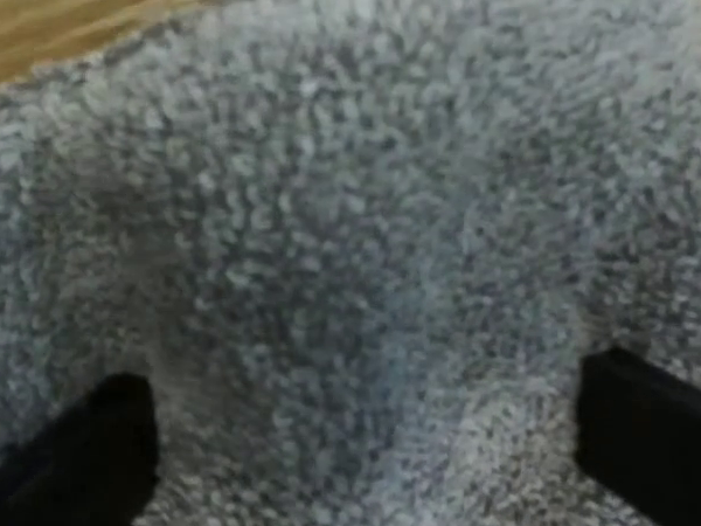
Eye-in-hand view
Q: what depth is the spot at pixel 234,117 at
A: It's about 0.132 meters away.
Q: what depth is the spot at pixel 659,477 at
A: It's about 0.144 meters away.
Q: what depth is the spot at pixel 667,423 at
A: It's about 0.141 meters away.
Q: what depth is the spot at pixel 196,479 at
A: It's about 0.153 meters away.
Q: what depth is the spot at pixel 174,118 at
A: It's about 0.130 meters away.
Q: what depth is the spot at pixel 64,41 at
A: It's about 0.133 meters away.
